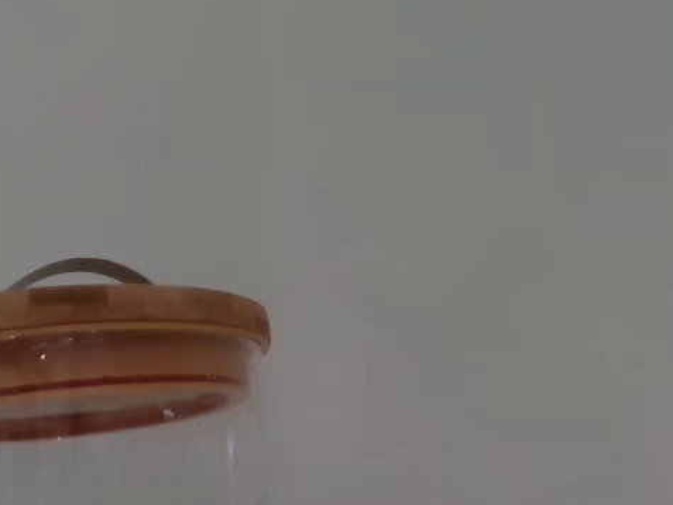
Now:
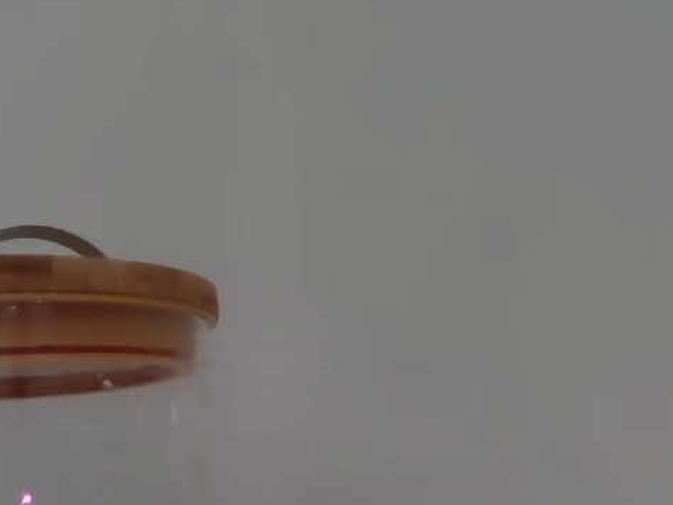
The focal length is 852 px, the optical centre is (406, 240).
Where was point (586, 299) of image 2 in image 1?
[651, 302]
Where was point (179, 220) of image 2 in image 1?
[226, 246]
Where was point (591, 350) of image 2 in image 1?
[661, 355]
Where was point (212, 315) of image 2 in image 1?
[264, 339]
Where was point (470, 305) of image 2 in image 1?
[529, 315]
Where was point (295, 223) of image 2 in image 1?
[343, 242]
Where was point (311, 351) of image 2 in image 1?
[367, 372]
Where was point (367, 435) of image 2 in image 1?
[431, 456]
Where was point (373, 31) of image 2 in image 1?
[410, 42]
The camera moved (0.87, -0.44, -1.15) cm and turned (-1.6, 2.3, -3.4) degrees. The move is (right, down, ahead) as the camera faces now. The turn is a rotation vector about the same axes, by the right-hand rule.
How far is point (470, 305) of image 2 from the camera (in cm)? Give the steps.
In image 1: (529, 315)
Lens distortion: small
Corrected for the turn = (529, 315) rotated by (1.6, -2.3, 3.4) degrees = (490, 297)
Parallax in x = 490 − 470 = 20 px
Pixels from centre = 490 − 406 = 84 px
Depth = (focal length × move right − pixels from centre × move ahead) / parallax = (852 × 0.87 − 84 × (-1.15)) / 20 = (741.24 − (-96.6)) / 20 = 837.84 / 20 = 41.9 cm
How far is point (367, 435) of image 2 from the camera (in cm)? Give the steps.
In image 1: (431, 456)
Lens distortion: small
Corrected for the turn = (431, 456) rotated by (1.6, -2.3, 3.4) degrees = (385, 431)
Parallax in x = 385 − 367 = 18 px
Pixels from centre = 385 − 406 = -21 px
Depth = (focal length × move right − pixels from centre × move ahead) / parallax = (852 × 0.87 − (-21) × (-1.15)) / 18 = (741.24 − 24.15) / 18 = 717.09 / 18 = 39.8 cm
